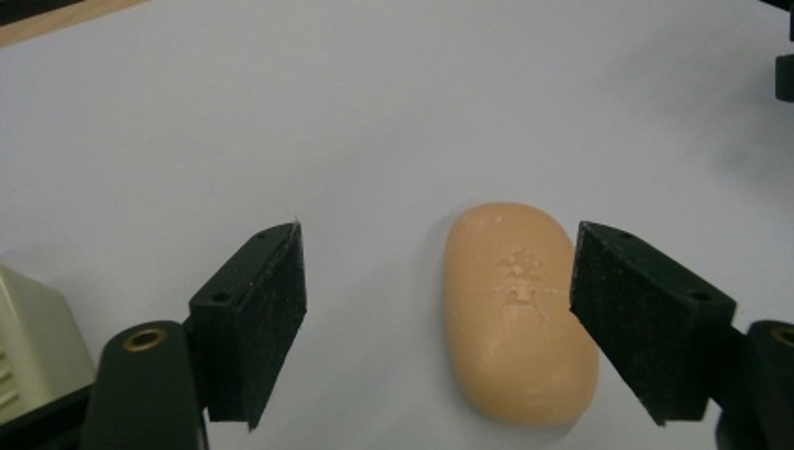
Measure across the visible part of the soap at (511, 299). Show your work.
Actual size ~ 8.6 cm
Edges: (490, 202), (540, 426)
Apparent size = sqrt((540 - 490)**2 + (426 - 202)**2) = 230 px
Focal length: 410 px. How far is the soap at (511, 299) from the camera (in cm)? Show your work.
Distance from the camera = focal length * actual size / apparent size = 410 * 8.6 / 230 = 15.3 cm
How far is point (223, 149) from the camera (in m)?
0.220
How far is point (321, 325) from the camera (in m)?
0.168
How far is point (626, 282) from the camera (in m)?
0.080
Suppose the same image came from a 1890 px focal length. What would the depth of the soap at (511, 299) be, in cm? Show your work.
Distance from the camera = focal length * actual size / apparent size = 1890 * 8.6 / 230 = 70.7 cm
